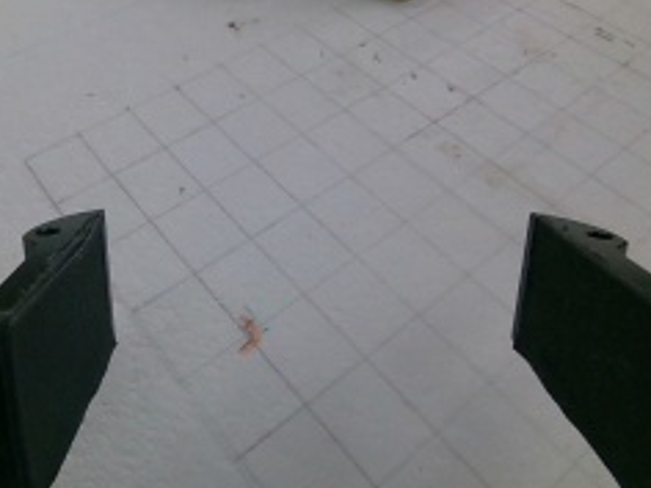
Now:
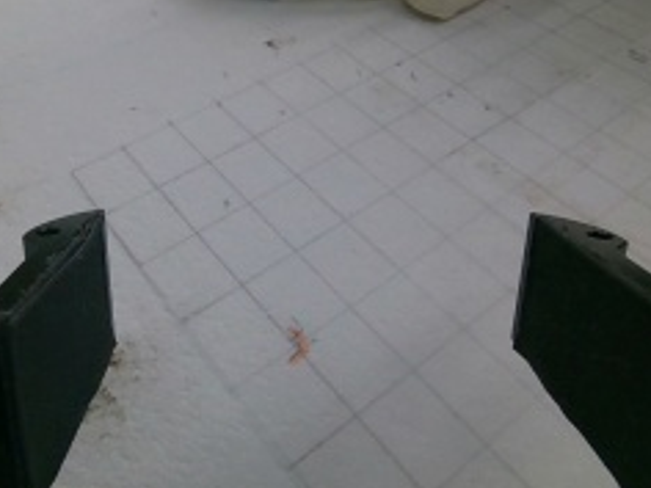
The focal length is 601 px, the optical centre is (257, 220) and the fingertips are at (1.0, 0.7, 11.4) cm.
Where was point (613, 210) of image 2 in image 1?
[574, 192]
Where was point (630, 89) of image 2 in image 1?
[595, 68]
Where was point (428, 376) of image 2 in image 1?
[381, 364]
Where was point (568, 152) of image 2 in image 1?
[530, 133]
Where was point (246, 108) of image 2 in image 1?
[205, 92]
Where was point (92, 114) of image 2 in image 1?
[48, 100]
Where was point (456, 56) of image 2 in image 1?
[421, 36]
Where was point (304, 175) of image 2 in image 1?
[262, 160]
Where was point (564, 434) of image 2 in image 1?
[516, 421]
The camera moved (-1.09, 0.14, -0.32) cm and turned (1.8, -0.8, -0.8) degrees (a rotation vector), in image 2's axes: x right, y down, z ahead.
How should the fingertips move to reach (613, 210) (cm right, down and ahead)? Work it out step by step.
In image 1: (574, 192)
Lens distortion: small
Corrected for the turn = (574, 192) rotated by (-1.8, 0.8, 0.8) degrees = (585, 215)
Parallax in x = 585 - 613 = -28 px
Pixels from centre = 585 - 257 = 328 px
Depth = (focal length * move right - pixels from centre * move ahead) / parallax = (601 * (-1.09) - 328 * (-0.32)) / (-28) = (-655.09 - (-104.96)) / (-28) = -550.13 / (-28) = 19.6 cm
Right of the camera = (x - centre x) * depth / focal length = (613 - 257) * 19.6 / 601 = 11.6 cm
Down from the camera = (y - centre y) * depth / focal length = (210 - 220) * 19.6 / 601 = -0.3 cm
From the fingertips = (right, down, depth) - fingertips = (11.6, -0.3, 19.6) - (1.0, 0.7, 11.4) = (10.6, -1.0, 8.2) cm
Between the fingers? no
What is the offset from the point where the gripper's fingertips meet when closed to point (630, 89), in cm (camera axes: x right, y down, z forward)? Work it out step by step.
In image 1: (595, 68)
Lens distortion: small
Corrected for the turn = (595, 68) rotated by (-1.8, 0.8, 0.8) degrees = (606, 92)
Parallax in x = 606 - 630 = -24 px
Pixels from centre = 606 - 257 = 349 px
Depth = (focal length * move right - pixels from centre * move ahead) / parallax = (601 * (-1.09) - 349 * (-0.32)) / (-24) = (-655.09 - (-111.68)) / (-24) = -543.41 / (-24) = 22.6 cm
Right of the camera ≈ 14.2 cm
Down from the camera ≈ -5.0 cm
From the fingertips = (right, down, depth) - fingertips = (14.2, -5.0, 22.6) - (1.0, 0.7, 11.4) = (13.2, -5.7, 11.2) cm
Between the fingers? no
